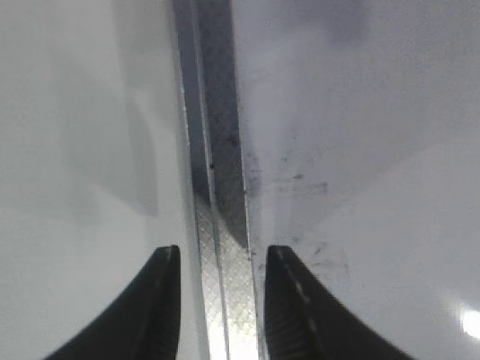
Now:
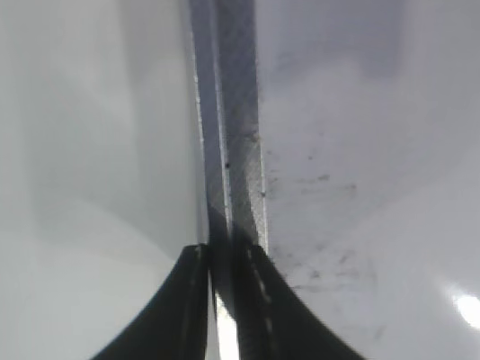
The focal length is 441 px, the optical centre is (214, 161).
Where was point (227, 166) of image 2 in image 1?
[212, 166]
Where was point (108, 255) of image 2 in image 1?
[107, 248]
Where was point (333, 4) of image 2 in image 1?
[300, 26]
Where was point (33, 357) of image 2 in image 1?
[39, 343]
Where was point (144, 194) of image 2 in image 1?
[139, 193]
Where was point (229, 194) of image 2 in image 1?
[214, 192]
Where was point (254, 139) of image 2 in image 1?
[235, 143]
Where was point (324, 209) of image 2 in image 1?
[298, 205]
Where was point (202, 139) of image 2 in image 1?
[190, 144]
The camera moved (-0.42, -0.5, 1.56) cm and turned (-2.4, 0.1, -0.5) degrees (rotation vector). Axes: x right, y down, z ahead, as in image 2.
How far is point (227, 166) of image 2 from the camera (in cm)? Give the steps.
Same point in image 1: (212, 166)
Lens distortion: small
With the camera's turn undone = (212, 166) rotated by (2.4, -0.1, 0.5) degrees = (211, 148)
Disparity in y = 148 - 166 = -18 px
Pixels from centre = 148 - 161 = -13 px
Depth = (focal length · move down - pixels from centre · move ahead) / disparity = (441 · (-0.5) - (-13) · 1.56) / (-18) = (-220.5 - (-20.28)) / (-18) = -200.22 / (-18) = 11.1 cm
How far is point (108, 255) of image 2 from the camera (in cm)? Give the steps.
Same point in image 1: (107, 248)
Lens distortion: small
With the camera's turn undone = (107, 248) rotated by (2.4, -0.1, 0.5) degrees = (106, 228)
Disparity in y = 228 - 255 = -27 px
Pixels from centre = 228 - 161 = 67 px
Depth = (focal length · move down - pixels from centre · move ahead) / disparity = (441 · (-0.5) - 67 · 1.56) / (-27) = (-220.5 - 104.52) / (-27) = -325.02 / (-27) = 12.0 cm
